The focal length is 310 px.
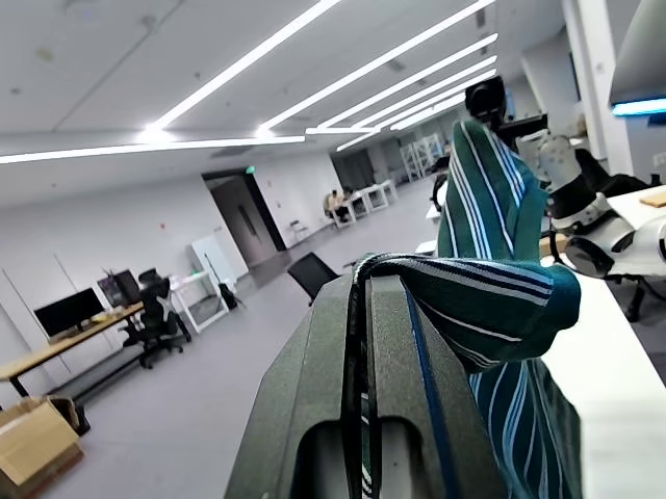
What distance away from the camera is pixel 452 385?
2.39 inches

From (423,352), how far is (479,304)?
0.050 metres

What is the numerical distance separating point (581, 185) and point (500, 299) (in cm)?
43.0

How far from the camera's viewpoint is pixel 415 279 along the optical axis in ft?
0.338

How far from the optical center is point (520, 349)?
111 millimetres

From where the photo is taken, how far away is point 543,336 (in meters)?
0.111

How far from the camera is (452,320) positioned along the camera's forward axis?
10.3cm

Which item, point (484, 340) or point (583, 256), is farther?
point (583, 256)

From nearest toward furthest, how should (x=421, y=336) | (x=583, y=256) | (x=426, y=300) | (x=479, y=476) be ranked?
(x=479, y=476), (x=421, y=336), (x=426, y=300), (x=583, y=256)

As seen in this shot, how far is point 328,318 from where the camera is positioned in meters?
0.075

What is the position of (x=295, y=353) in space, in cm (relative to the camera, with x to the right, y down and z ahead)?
(-1.0, 1.9, 6.7)

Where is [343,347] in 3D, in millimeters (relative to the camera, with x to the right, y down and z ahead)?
(0, 17, 66)

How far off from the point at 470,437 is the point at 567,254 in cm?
50.4

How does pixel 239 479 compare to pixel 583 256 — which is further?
pixel 583 256

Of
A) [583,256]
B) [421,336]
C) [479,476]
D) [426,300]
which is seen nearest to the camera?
[479,476]

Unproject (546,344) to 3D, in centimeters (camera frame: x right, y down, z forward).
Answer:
(7.3, 2.8, 11.3)

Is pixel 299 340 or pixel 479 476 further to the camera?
pixel 299 340

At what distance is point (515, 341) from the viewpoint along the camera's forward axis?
0.358ft

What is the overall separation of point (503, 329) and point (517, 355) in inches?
0.57

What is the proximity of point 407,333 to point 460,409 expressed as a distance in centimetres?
1.7

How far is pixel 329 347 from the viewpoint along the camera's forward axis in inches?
2.62

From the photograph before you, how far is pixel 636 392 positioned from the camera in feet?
1.508
